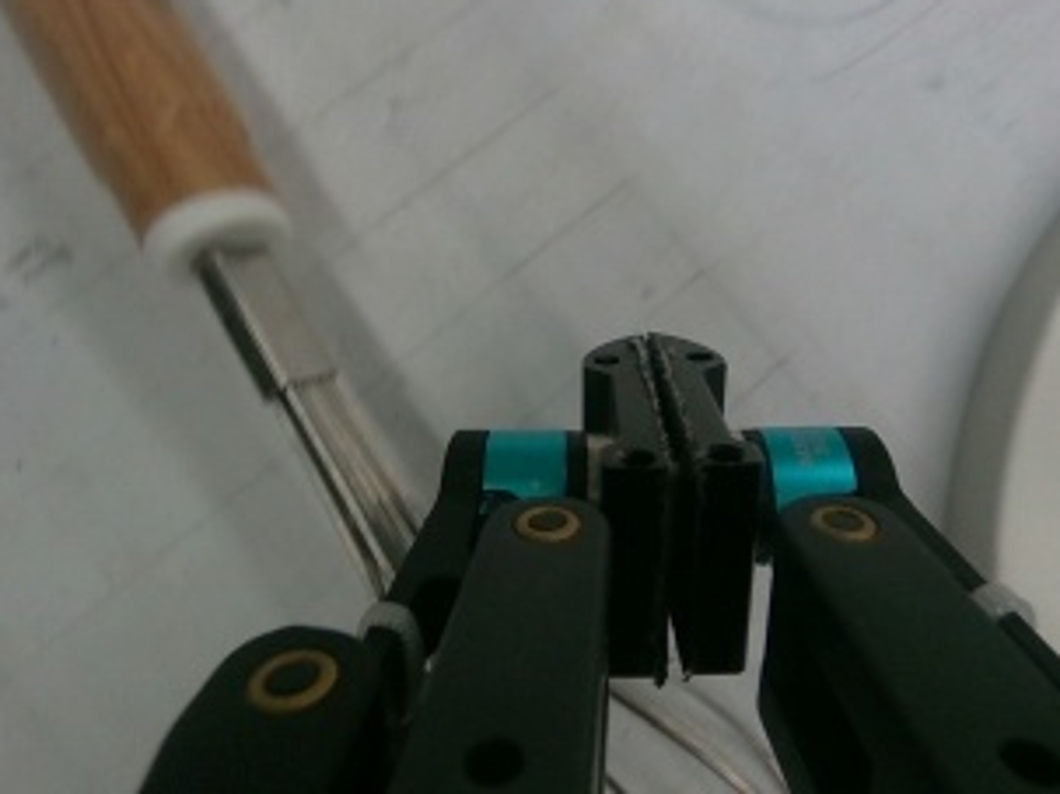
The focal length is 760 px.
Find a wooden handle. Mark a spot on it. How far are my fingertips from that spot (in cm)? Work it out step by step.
Where the fingertips would meet: at (628, 416), depth ≈ 11.2 cm
Wooden handle: at (152, 120), depth ≈ 11.3 cm
Ahead = object depth - fingertip depth = 11.3 - 11.2 = 0.1 cm
Right of the fingertips ≈ -7.1 cm
Down from the fingertips ≈ -4.4 cm
Straight-line distance = √(ahead² + right² + down²) = √(0.1² + (-7.1)² + (-4.4)²) = 8.4 cm
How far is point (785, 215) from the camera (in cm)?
12.9
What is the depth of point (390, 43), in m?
0.125
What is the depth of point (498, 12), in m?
0.127
